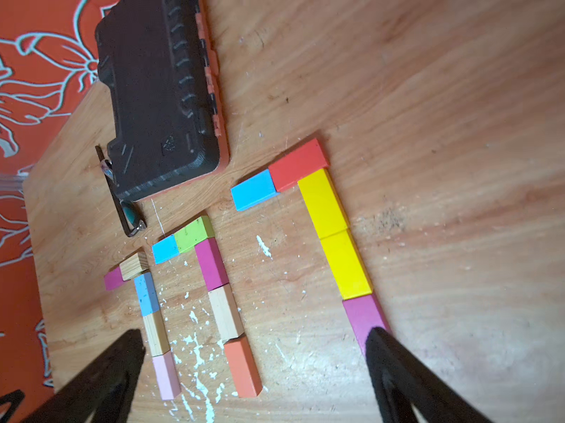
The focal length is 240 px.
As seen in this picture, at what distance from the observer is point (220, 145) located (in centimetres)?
28.3

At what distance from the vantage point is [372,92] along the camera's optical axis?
0.24 meters

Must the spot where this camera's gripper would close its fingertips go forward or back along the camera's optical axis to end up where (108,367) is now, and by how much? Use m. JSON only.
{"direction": "back", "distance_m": 0.026}

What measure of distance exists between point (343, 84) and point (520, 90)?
5.16 inches

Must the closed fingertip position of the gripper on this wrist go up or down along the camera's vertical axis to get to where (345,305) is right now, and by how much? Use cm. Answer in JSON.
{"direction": "down", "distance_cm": 3.5}

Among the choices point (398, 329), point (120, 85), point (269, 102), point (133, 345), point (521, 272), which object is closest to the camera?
point (133, 345)

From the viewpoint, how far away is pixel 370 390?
24.4cm

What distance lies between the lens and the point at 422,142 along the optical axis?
222mm

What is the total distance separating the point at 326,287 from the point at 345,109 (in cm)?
17.4

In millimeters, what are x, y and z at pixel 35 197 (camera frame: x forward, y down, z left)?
(603, -37, 711)

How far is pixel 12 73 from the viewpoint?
0.40 meters

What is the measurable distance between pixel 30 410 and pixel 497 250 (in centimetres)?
98.7

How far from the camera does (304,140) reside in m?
0.27

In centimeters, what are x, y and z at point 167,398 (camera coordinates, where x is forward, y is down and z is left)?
(35.4, 27.0, 17.9)

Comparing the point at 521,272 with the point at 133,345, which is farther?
the point at 521,272

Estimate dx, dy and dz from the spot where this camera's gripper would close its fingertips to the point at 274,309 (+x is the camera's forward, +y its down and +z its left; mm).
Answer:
(192, 61, 1)

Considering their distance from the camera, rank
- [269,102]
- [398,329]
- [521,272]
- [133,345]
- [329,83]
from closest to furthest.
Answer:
[133,345] → [521,272] → [398,329] → [329,83] → [269,102]

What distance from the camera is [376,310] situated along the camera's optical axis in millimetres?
227

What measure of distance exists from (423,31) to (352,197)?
0.480ft

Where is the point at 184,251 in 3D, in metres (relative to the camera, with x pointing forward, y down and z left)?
(0.331, 0.053, 0.144)

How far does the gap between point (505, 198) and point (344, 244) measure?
0.401 feet

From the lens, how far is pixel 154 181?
29.3cm

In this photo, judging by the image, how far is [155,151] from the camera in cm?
29.1

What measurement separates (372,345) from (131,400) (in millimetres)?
94

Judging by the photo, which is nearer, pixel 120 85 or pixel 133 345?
pixel 133 345

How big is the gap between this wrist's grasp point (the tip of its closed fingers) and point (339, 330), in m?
0.19
